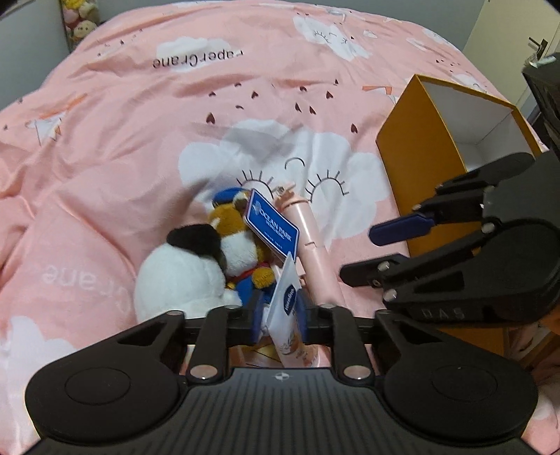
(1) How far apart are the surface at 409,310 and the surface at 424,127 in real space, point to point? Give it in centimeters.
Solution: Close to 19.7cm.
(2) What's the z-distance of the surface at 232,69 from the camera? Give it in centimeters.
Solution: It's 36.2cm away.
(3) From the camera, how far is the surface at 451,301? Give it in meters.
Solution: Close to 0.084m.
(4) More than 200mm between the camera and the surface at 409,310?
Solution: Nope.
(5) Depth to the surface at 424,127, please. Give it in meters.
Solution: About 0.215m from the camera.
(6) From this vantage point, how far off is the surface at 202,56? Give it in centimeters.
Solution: About 39.3cm.
